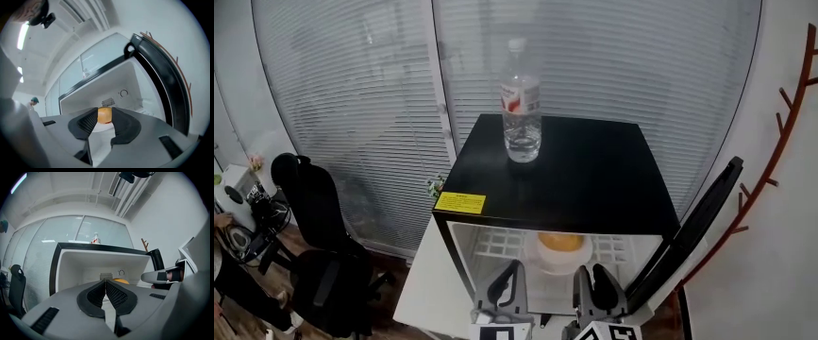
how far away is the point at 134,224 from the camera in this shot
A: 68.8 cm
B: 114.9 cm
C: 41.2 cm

B

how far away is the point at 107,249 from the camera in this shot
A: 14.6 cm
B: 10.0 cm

A

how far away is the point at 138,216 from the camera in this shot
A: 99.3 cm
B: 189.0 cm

A

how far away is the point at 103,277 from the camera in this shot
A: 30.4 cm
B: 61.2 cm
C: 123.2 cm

A

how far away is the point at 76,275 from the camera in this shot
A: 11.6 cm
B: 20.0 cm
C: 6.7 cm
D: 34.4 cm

B

